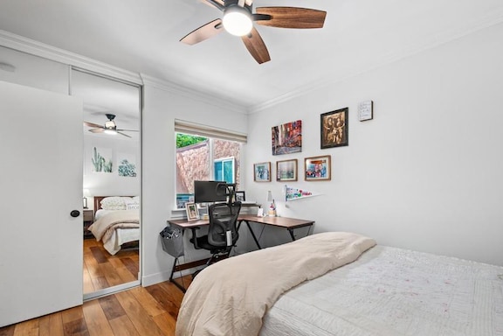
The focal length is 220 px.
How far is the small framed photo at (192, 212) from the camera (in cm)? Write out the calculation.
Endpoints: (192, 202), (192, 220)
True size ≈ 25.3 cm
Size in pixels = 220 - 202 = 18 px
Distance = focal length * true size / size in pixels = 220 * 25.3 / 18 = 309.2 cm
